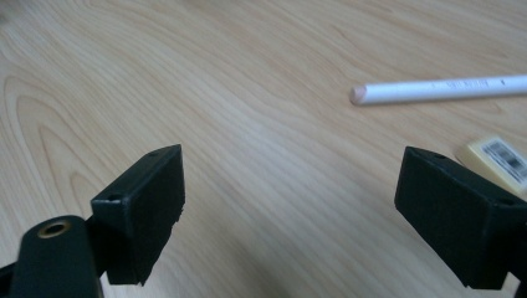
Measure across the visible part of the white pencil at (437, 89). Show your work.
Physical size ~ 1.3 cm
Edges: (437, 79), (438, 99)
Size in the image = sqrt((438 - 437)**2 + (99 - 79)**2) = 20 px
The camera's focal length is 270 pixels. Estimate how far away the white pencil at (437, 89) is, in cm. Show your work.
Distance = focal length * physical size / size in the image = 270 * 1.3 / 20 = 17.6 cm
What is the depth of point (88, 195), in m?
0.147
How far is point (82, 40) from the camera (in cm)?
22.9
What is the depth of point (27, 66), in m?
0.210
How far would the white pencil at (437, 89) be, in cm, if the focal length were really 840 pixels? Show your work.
Distance = focal length * physical size / size in the image = 840 * 1.3 / 20 = 54.6 cm
